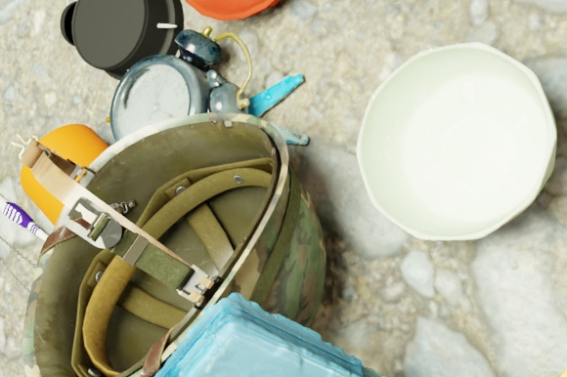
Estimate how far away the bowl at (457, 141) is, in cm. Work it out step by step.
Endpoints: (356, 141), (557, 141)
Actual size ~ 12.2 cm
Size in pixels = 557 - 356 = 201 px
Focal length ~ 900 px
Depth = focal length * actual size / size in pixels = 900 * 12.2 / 201 = 54.6 cm
